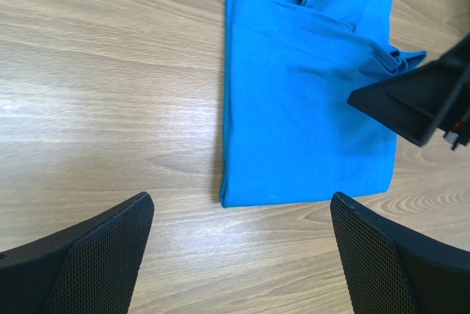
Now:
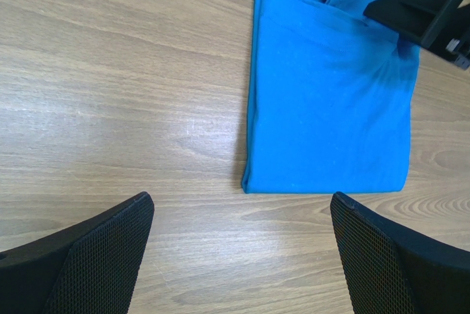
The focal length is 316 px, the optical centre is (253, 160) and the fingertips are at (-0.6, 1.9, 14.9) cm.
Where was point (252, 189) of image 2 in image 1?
[230, 203]
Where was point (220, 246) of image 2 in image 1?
[202, 262]
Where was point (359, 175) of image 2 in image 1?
[342, 182]
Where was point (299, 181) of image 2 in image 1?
[278, 191]
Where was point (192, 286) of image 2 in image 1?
[175, 304]
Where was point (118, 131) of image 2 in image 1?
[86, 155]
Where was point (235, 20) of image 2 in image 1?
[205, 28]
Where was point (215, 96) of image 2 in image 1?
[188, 110]
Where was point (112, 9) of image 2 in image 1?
[71, 27]
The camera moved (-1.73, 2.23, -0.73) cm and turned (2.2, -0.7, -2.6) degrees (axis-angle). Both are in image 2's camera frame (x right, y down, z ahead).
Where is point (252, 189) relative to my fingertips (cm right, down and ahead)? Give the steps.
Match in image 1: (230, 203)
Lens distortion: small
Without the rotation = (230, 203) rotated by (-2.2, 0.7, 2.6) degrees = (232, 214)
Parallax in y = 214 - 189 = 25 px
Pixels from centre = 214 - 160 = 54 px
Depth = (focal length · move down - pixels from centre · move ahead) / parallax = (316 · 2.23 - 54 · (-0.73)) / 25 = (704.68 - (-39.42)) / 25 = 744.1 / 25 = 29.8 cm
Right of the camera = (x - centre x) · depth / focal length = (252 - 253) · 29.8 / 316 = -0.1 cm
Down from the camera = (y - centre y) · depth / focal length = (189 - 160) · 29.8 / 316 = 2.7 cm
From the fingertips = (right, down, depth) - fingertips = (-0.1, 2.7, 29.8) - (-0.6, 1.9, 14.9) = (0.5, 0.8, 14.9) cm
Would closing now pinch that exact spot? no
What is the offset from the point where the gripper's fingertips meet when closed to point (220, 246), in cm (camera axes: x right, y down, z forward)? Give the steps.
Match in image 1: (202, 262)
Lens distortion: small
Without the rotation = (202, 262) rotated by (-2.2, 0.7, 2.6) degrees = (200, 273)
Parallax in y = 273 - 246 = 27 px
Pixels from centre = 273 - 160 = 113 px
Depth = (focal length · move down - pixels from centre · move ahead) / parallax = (316 · 2.23 - 113 · (-0.73)) / 27 = (704.68 - (-82.49)) / 27 = 787.17 / 27 = 29.2 cm
Right of the camera = (x - centre x) · depth / focal length = (220 - 253) · 29.2 / 316 = -3.0 cm
Down from the camera = (y - centre y) · depth / focal length = (246 - 160) · 29.2 / 316 = 7.9 cm
From the fingertips = (right, down, depth) - fingertips = (-3.0, 7.9, 29.2) - (-0.6, 1.9, 14.9) = (-2.4, 6.0, 14.3) cm
Would closing now pinch that exact spot? no
